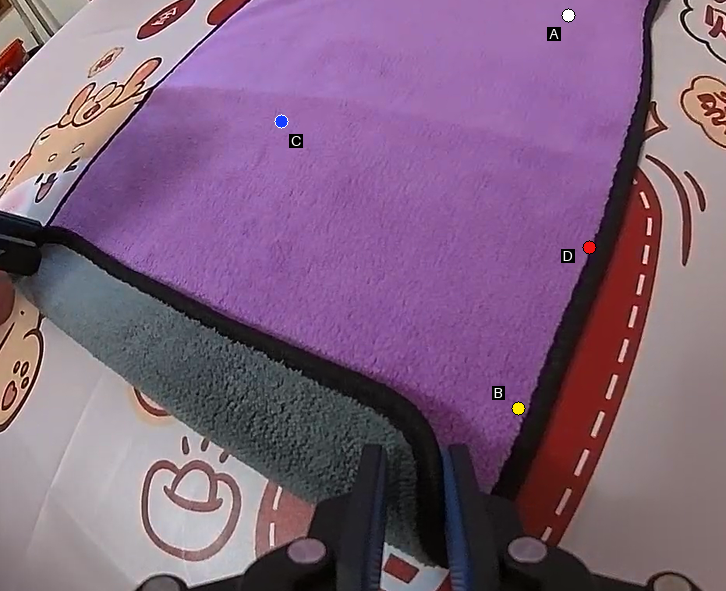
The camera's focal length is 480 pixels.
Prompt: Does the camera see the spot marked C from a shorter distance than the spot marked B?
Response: no

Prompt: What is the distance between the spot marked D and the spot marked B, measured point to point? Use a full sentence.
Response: The estimated distance from the spot marked B to the spot marked D is 0.065 m.

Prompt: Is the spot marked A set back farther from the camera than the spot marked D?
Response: yes

